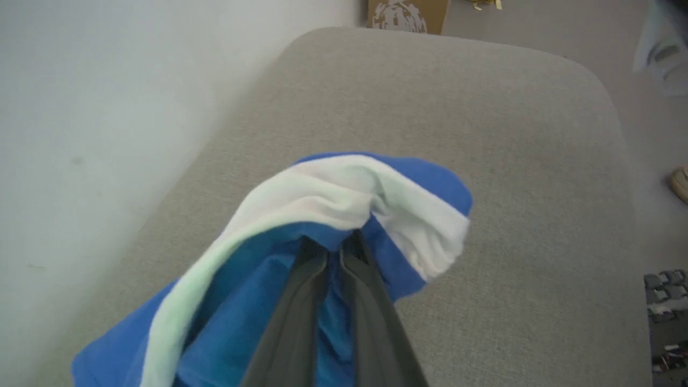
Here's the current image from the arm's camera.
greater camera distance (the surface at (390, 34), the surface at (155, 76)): surface at (390, 34)
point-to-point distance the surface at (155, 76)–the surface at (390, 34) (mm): 378
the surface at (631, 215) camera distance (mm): 259
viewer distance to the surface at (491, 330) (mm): 207
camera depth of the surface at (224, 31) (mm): 424
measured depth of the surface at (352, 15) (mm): 787
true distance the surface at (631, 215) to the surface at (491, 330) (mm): 209
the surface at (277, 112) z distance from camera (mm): 372
